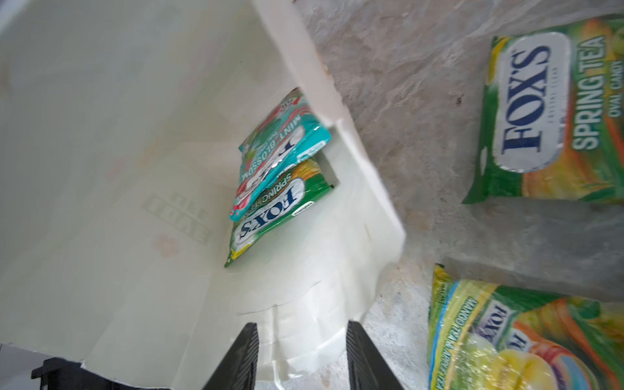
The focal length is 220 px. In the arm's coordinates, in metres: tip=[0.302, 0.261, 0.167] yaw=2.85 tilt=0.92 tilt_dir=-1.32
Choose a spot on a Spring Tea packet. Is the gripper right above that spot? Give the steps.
Spring Tea packet: at (551, 140)
Spot straight below the gripper: (386, 302)
Offset right in the image: about 0.126 m
Offset up in the image: about 0.103 m
Image right, in the arm's axes = (cos(yaw), sin(yaw)) = (cos(2.85), sin(2.85)) = (-0.958, 0.287)
Image up, in the arm's axes = (-sin(yaw), cos(yaw)) = (-0.287, -0.958)
Move = offset right * image right + offset up * image up = 0.126 * (-0.958, 0.287) + 0.103 * (-0.287, -0.958) = (-0.150, -0.063) m
Target = tip + move = (0.302, 0.261) + (-0.150, -0.063) = (0.152, 0.198) m
Distance to move = sqrt((-0.150)^2 + (-0.063)^2) = 0.163 m
Lined up (within 0.02 m)? 0.163 >= 0.02, so no
